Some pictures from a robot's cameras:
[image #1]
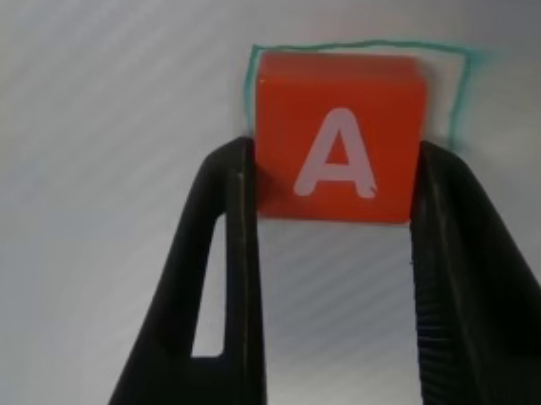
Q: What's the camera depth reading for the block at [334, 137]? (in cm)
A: Around 11.1 cm.
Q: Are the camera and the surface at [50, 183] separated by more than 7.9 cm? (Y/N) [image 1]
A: Y.
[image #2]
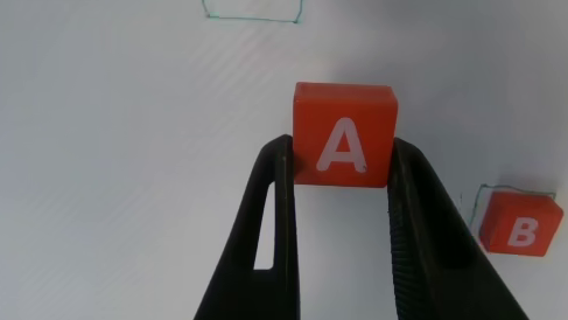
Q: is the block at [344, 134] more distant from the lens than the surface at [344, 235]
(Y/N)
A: N.
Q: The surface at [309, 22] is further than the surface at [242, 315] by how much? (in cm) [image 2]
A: Around 9.0 cm.
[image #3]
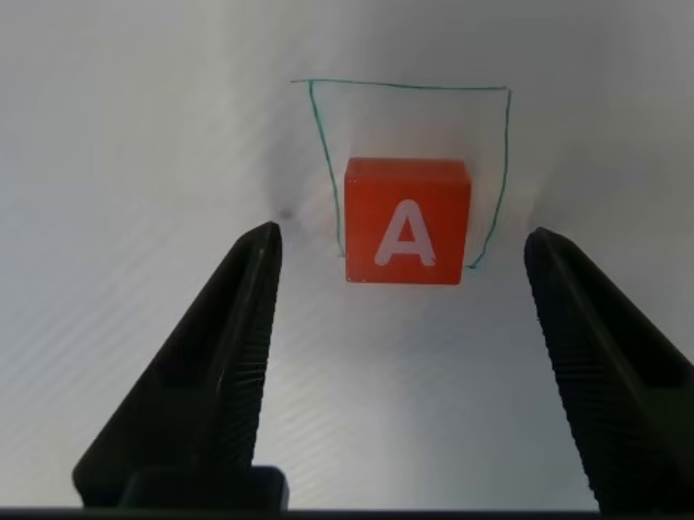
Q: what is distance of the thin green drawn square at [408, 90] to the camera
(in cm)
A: Around 11.2 cm.
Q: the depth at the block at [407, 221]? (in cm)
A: Around 11.2 cm.
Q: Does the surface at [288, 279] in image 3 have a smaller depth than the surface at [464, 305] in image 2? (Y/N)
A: N.
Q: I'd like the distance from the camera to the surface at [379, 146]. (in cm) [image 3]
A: Around 11.9 cm.
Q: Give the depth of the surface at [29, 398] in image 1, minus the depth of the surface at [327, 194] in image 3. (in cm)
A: 4.2 cm.
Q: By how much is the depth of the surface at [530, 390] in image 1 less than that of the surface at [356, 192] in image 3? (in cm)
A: 3.7 cm.
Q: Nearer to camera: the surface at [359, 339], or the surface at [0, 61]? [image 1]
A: The surface at [0, 61].
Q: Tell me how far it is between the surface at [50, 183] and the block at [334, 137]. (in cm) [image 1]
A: Around 6.4 cm.
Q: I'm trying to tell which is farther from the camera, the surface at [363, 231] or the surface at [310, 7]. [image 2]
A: The surface at [363, 231].
